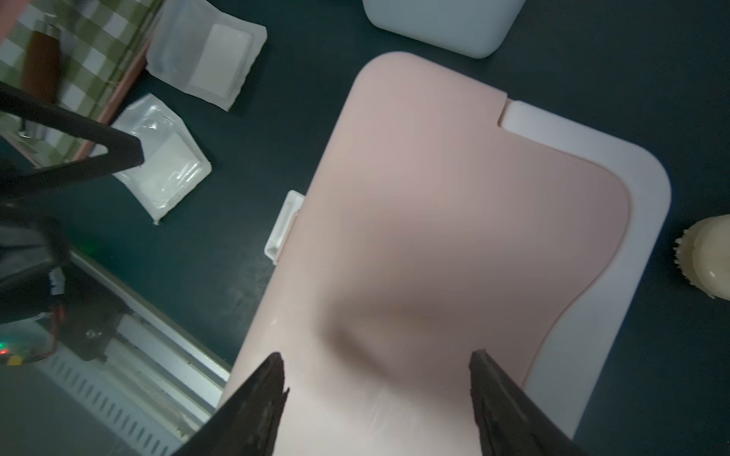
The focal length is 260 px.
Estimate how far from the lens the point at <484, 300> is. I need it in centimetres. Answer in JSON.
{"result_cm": 11.5}
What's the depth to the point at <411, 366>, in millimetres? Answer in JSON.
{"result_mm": 117}
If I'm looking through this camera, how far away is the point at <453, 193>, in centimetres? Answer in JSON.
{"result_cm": 11.9}
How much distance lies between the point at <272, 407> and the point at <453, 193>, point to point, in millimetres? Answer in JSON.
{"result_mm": 109}
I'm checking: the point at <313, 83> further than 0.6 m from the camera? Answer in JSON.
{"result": false}
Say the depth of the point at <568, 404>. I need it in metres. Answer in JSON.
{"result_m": 0.109}
